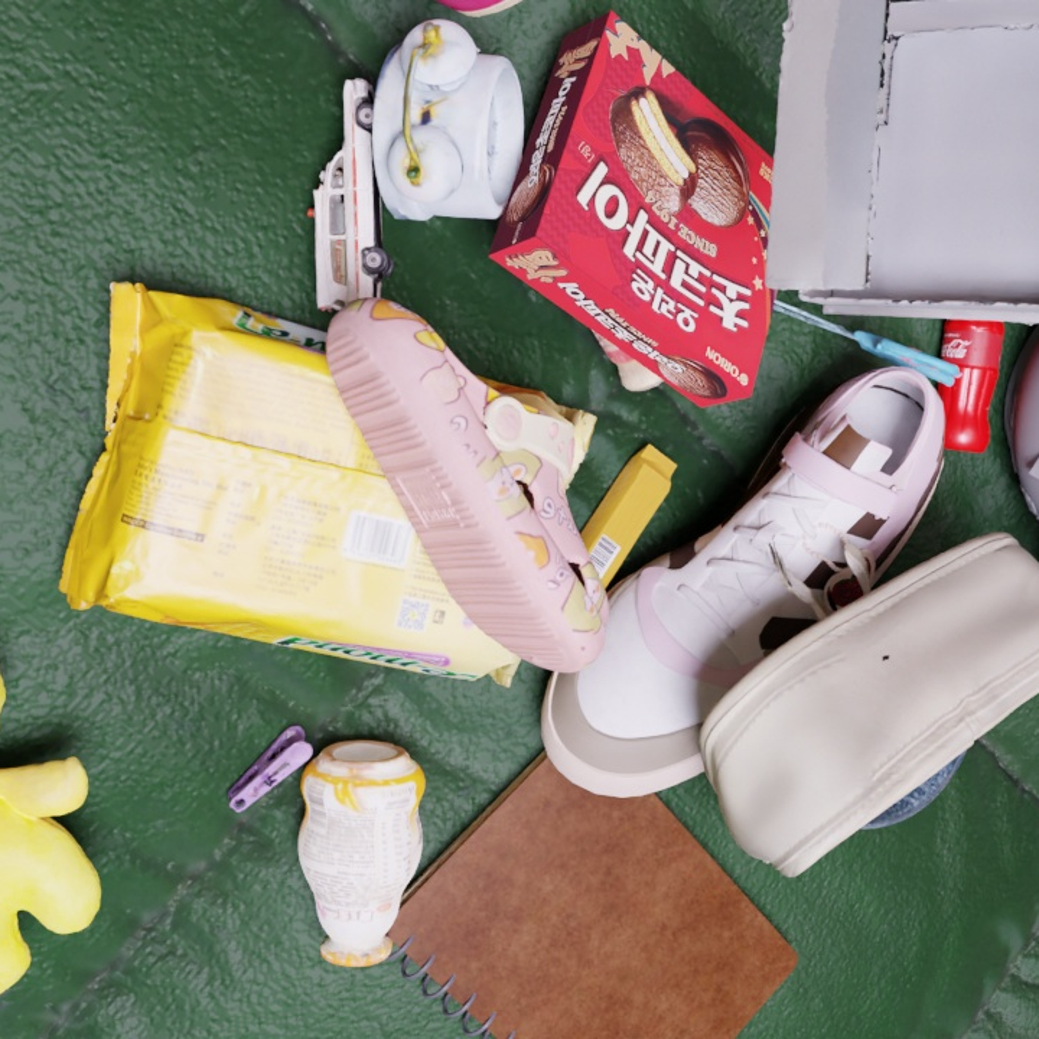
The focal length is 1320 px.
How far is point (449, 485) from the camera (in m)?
0.559
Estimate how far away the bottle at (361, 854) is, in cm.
67.9
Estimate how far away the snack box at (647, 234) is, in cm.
67.7
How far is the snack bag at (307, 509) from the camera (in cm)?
64.7
